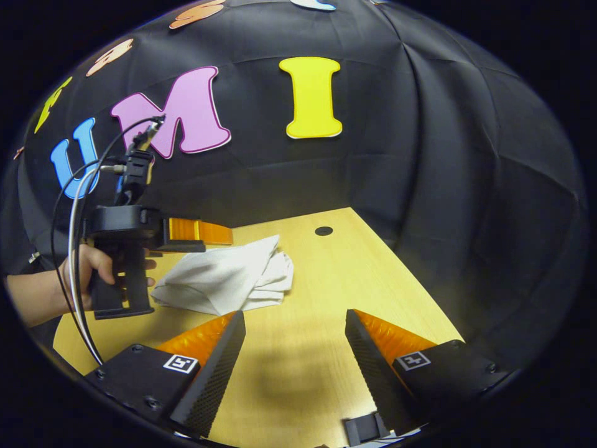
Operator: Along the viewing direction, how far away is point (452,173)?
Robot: Depth: 46.9 centimeters.
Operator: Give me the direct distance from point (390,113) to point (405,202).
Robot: 36.2 centimeters or so.
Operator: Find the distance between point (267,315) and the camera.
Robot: About 34.5 centimeters.
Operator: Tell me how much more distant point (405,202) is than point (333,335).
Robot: Point (405,202) sits 36.7 centimeters further back.
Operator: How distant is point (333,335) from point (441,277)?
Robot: Somewhere around 58.9 centimeters.
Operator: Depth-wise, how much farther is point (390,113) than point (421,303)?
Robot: That's about 19.2 centimeters.
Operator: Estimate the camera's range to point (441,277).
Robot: 60.1 centimeters.
